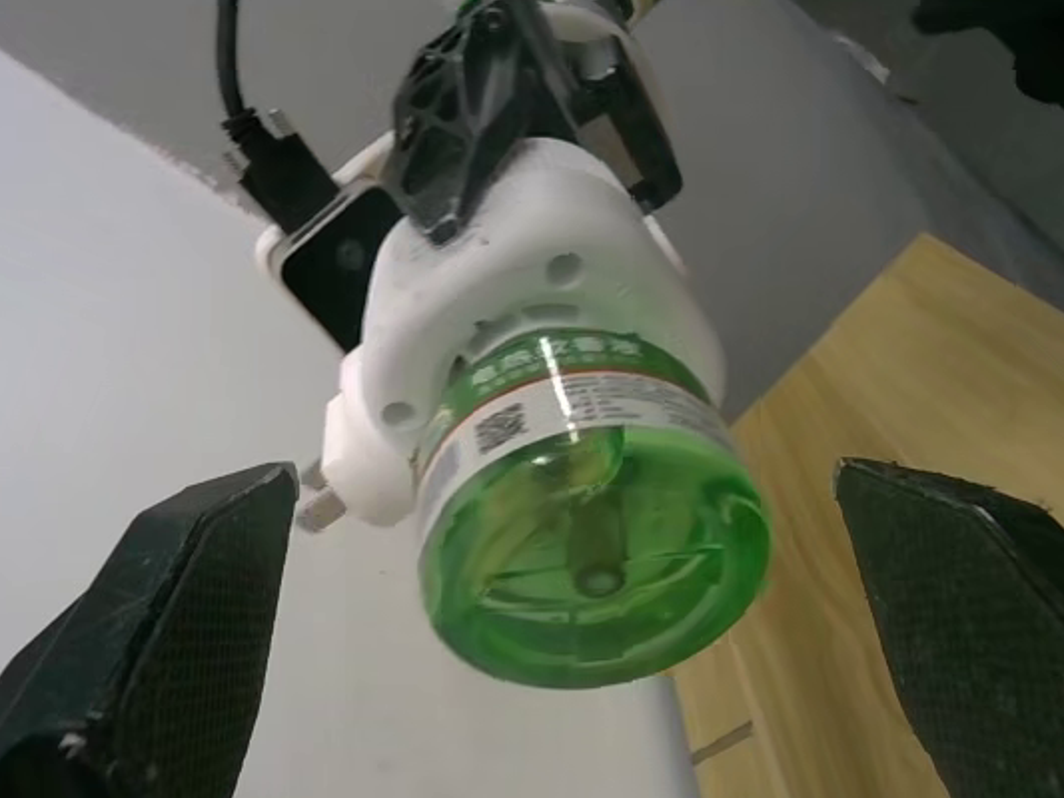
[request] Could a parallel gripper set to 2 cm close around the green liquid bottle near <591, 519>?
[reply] No
